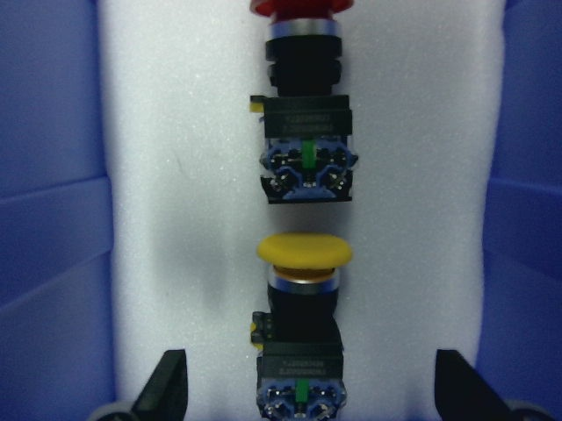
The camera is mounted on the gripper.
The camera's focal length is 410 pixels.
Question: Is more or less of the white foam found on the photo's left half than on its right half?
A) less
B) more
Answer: B

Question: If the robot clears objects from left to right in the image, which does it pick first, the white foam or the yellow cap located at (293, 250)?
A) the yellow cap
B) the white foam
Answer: B

